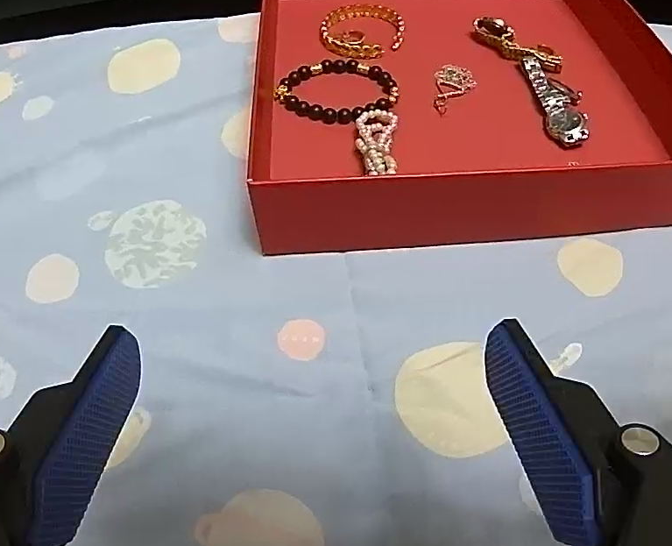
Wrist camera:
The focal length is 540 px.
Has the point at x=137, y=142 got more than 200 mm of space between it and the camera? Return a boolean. true
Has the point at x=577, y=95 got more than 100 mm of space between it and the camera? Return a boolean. true
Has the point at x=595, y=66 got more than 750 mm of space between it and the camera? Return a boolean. false
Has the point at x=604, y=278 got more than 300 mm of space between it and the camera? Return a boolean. false
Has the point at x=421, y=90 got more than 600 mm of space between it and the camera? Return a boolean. false
